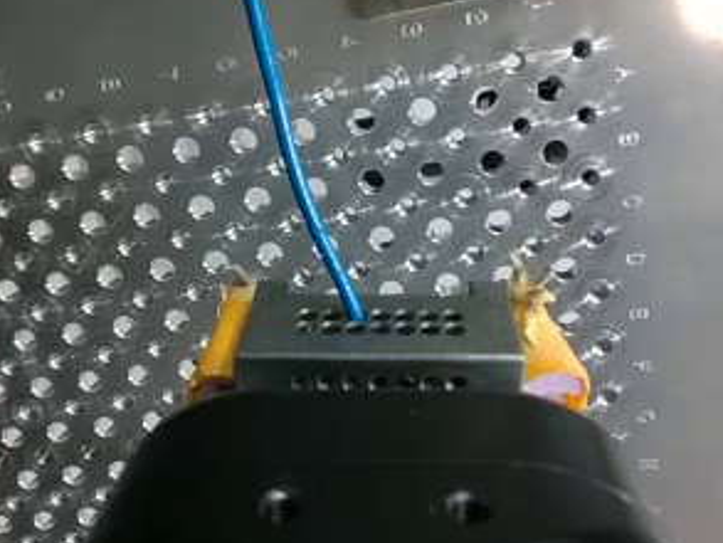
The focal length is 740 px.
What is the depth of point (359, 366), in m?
0.106
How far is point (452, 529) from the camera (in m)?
0.071
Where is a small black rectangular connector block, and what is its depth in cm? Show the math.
Location: (435, 341)
Edge pixels: (245, 335), (517, 338)
Size in the image = sqrt((517 - 245)**2 + (338 - 335)**2) = 272 px
Physical size ~ 4.1 cm
Distance = focal length * physical size / size in the image = 740 * 4.1 / 272 = 11.2 cm
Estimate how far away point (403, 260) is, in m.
0.271
